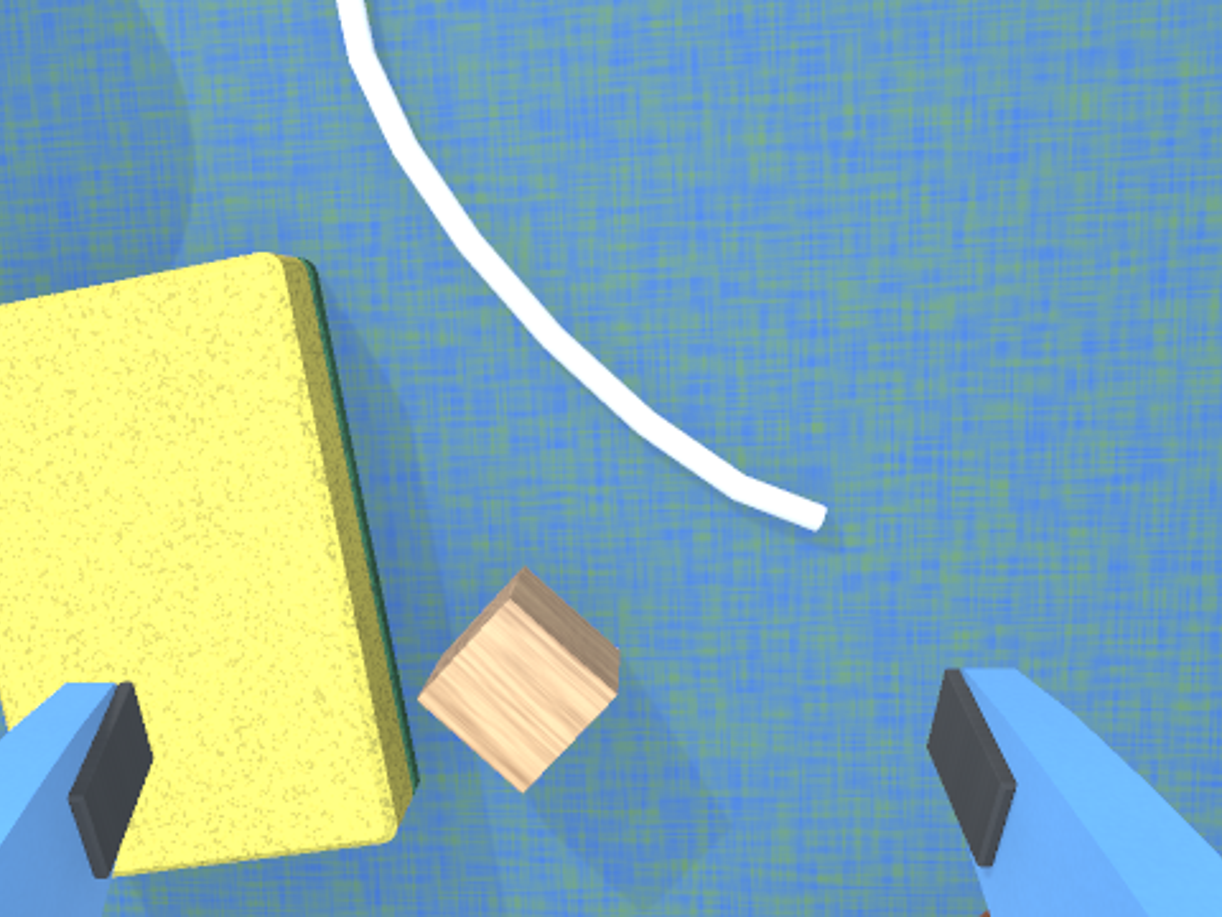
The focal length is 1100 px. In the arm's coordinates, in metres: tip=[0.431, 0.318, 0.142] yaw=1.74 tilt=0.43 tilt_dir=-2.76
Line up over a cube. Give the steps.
Cube: pixel (523, 681)
Spot straight below the gripper: (574, 568)
Error right in the image ≈ -0.008 m
Error up in the image ≈ -0.014 m
Image right, in the arm's axes = (cos(yaw), sin(yaw)) = (cos(1.74), sin(1.74)) = (-0.168, 0.986)
Image up, in the arm's axes = (-sin(yaw), cos(yaw)) = (-0.986, -0.168)
Move = error right * image right + error up * image up = -0.008 * (-0.168, 0.986) + (-0.014) * (-0.986, -0.168) = (0.015, -0.006) m
Goal = tip + move = (0.431, 0.318) + (0.015, -0.006) = (0.446, 0.312) m
Distance to move = sqrt(0.015^2 + (-0.006)^2) = 0.016 m
Lined up to begin with (within 0.02 m)? 0.016 < 0.02, so yes
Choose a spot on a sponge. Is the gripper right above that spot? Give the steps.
Sponge: pixel (184, 548)
Spot straight below the gripper: (574, 568)
Error right in the image ≈ -0.071 m
Error up in the image ≈ 0.010 m
Image right, in the arm's axes = (cos(yaw), sin(yaw)) = (cos(1.74), sin(1.74)) = (-0.168, 0.986)
Image up, in the arm's axes = (-sin(yaw), cos(yaw)) = (-0.986, -0.168)
Move = error right * image right + error up * image up = -0.071 * (-0.168, 0.986) + 0.010 * (-0.986, -0.168) = (0.002, -0.072) m
Goal = tip + move = (0.431, 0.318) + (0.002, -0.072) = (0.433, 0.246) m
Distance to move = sqrt(0.002^2 + (-0.072)^2) = 0.072 m
Lined up (within 0.02 m)? 0.072 >= 0.02, so no
